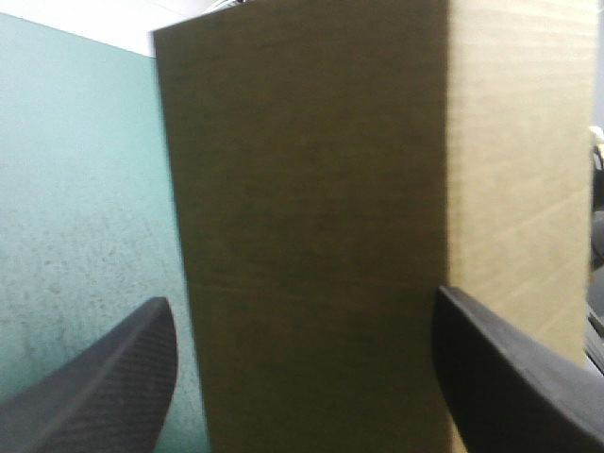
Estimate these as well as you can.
Tell me the along-axis distance from the gripper's tips to the teal-green cover @ (x=89, y=235). -> The teal-green cover @ (x=89, y=235) is 31.1 centimeters ahead.
Where is the teal-green cover @ (x=89, y=235) left-right relative to the gripper fingers, and how far? -> From here, 19.9 centimeters to the left.
